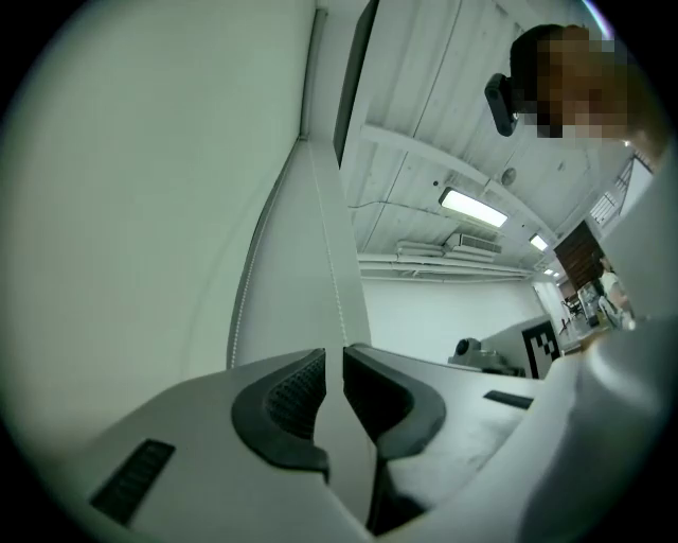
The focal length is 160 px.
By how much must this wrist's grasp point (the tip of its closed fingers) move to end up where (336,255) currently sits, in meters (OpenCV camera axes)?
(-0.013, -0.090, 0.251)

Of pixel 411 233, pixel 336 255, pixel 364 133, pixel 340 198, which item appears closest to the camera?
pixel 336 255

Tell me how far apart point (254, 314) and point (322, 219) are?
29.6 cm

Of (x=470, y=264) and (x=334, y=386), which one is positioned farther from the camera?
(x=470, y=264)

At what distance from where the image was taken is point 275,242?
0.346 metres

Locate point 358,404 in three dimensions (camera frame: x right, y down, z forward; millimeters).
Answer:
(13, 84, 83)

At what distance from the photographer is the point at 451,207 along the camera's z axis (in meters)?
1.539

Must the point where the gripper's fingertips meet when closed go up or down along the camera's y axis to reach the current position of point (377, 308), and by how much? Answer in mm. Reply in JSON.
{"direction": "down", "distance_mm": 547}

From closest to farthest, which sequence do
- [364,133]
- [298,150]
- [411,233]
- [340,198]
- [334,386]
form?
1. [334,386]
2. [340,198]
3. [298,150]
4. [364,133]
5. [411,233]

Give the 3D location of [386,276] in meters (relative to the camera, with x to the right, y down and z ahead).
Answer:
(0.849, 0.092, 2.779)

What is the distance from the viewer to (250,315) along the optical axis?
25.1 cm

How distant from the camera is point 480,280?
116.90 inches

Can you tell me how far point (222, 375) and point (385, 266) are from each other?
8.346ft

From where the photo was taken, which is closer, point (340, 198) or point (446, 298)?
point (340, 198)

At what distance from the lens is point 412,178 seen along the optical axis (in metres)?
1.608

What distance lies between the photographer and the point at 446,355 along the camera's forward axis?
215.1 centimetres

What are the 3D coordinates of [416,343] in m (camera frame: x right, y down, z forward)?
(1.238, 1.139, 2.257)

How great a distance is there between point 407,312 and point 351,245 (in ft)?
8.253

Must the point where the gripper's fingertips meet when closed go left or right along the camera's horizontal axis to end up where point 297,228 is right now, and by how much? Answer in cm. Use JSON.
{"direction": "left", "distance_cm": 11.1}

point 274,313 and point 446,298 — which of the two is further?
point 446,298

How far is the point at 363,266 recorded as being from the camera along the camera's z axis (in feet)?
8.066

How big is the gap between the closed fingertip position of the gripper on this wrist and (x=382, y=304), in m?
2.595

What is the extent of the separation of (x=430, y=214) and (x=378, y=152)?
3.976ft

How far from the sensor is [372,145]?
1.307 m

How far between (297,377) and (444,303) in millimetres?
3297

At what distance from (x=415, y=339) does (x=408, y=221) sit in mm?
1835

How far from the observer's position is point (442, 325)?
2421mm
